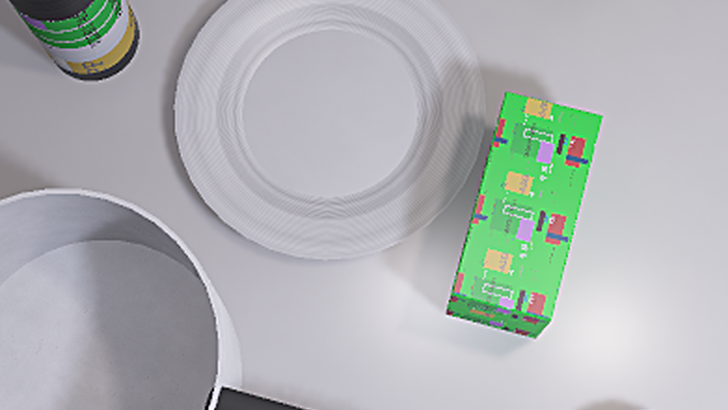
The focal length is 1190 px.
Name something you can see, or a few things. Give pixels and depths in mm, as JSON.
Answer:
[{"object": "plate", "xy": [330, 110], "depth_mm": 833}, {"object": "box", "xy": [524, 215], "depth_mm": 737}]

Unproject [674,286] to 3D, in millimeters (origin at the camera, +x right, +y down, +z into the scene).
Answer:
(207, 54, 802)

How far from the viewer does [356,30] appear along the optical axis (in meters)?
0.847

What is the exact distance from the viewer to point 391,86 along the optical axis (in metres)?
0.837

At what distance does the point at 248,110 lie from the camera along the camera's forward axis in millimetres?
834

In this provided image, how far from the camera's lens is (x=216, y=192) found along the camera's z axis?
2.656 feet

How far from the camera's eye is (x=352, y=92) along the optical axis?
32.92 inches

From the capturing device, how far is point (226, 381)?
69.9 cm

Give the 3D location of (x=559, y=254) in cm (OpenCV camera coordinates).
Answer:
(11.9, 3.0, 73.1)

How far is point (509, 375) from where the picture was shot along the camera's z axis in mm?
789

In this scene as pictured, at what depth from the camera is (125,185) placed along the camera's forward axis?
0.826m
